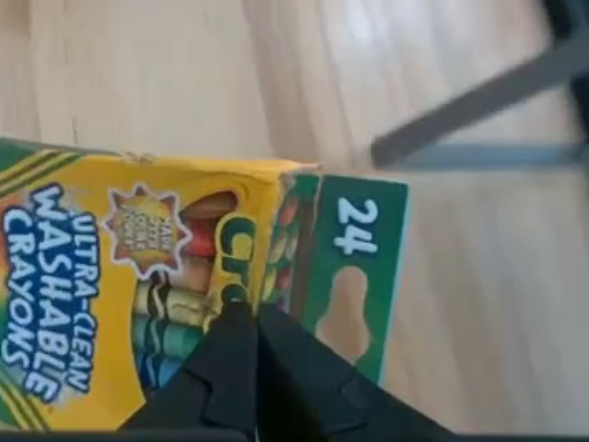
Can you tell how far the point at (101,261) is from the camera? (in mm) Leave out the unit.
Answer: 114
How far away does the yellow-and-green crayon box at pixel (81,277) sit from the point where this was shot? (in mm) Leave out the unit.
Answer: 115
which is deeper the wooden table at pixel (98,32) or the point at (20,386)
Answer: wooden table at pixel (98,32)
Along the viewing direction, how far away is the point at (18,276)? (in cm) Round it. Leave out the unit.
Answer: 12
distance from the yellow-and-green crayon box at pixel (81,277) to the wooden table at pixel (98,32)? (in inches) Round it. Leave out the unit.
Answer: 6
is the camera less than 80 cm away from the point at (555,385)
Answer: yes
